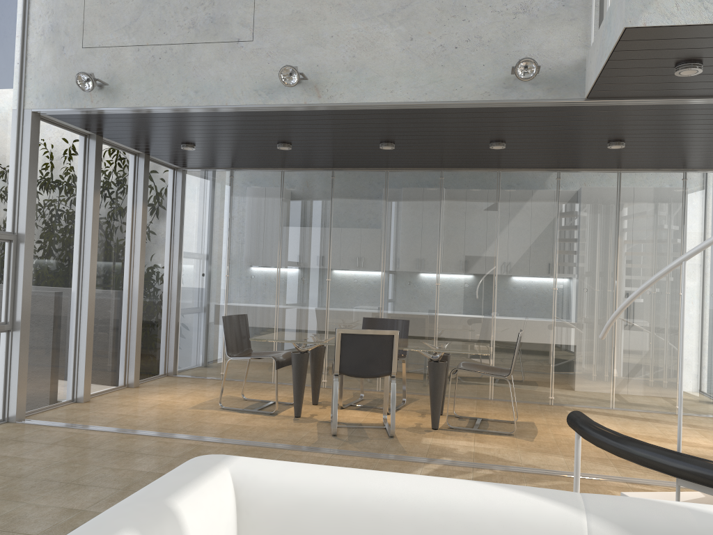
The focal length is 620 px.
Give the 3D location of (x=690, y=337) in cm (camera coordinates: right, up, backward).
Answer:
(365, -77, -675)

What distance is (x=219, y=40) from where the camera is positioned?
5.00 m

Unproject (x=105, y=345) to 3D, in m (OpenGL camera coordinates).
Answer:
(-2.72, -0.85, -6.70)

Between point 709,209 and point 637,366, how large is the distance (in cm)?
189

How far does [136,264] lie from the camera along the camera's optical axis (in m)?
7.11

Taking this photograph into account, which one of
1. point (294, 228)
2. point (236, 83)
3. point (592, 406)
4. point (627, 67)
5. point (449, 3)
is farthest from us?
point (294, 228)

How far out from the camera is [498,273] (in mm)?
7224

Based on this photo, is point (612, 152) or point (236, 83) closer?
point (236, 83)

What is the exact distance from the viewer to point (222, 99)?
16.4 ft

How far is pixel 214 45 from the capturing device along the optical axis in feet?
16.4

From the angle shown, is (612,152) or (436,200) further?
(436,200)

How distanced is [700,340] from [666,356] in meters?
0.39

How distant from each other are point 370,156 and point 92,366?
3710 mm

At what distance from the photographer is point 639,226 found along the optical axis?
6915mm

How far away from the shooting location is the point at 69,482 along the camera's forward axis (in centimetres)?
387

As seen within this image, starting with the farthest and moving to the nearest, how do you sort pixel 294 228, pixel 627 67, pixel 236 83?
pixel 294 228 → pixel 236 83 → pixel 627 67

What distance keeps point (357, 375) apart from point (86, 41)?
366 cm

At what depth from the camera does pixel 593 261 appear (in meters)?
7.00

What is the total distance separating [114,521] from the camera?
1.54m

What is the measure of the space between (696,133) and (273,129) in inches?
145

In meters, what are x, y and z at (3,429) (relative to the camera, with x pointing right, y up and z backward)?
(-2.89, -1.33, -5.06)

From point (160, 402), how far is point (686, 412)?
563 centimetres

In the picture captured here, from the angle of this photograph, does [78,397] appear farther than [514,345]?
No
